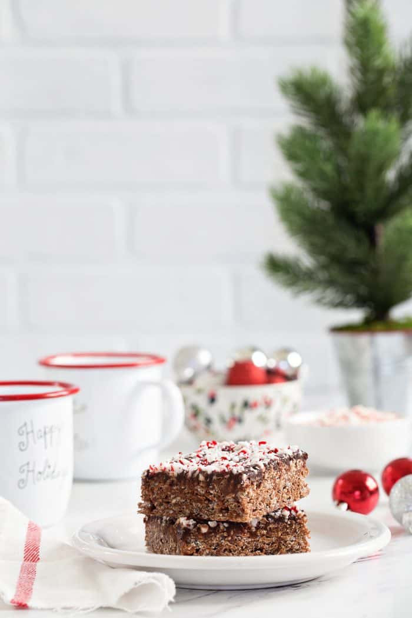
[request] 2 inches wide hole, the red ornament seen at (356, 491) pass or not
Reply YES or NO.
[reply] YES
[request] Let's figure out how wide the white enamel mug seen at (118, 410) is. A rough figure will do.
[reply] around 4 inches
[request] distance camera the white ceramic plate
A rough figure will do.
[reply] around 28 inches
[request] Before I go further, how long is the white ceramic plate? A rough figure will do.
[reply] around 6 inches
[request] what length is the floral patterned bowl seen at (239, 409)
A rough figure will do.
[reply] around 4 inches
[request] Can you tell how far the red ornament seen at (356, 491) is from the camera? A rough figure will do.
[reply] around 35 inches
